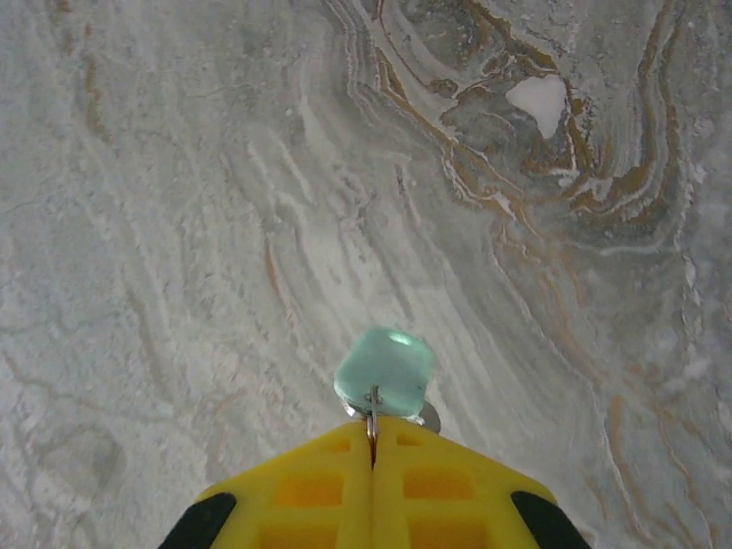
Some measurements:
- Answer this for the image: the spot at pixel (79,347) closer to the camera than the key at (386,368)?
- nope
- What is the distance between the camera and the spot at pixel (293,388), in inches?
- around 6.5 inches
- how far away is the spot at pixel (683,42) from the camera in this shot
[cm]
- around 14.7 centimeters
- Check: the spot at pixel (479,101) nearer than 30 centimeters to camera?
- yep
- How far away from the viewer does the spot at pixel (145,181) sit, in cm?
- around 17.1 centimeters
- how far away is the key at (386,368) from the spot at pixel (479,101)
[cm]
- around 10.4 centimeters
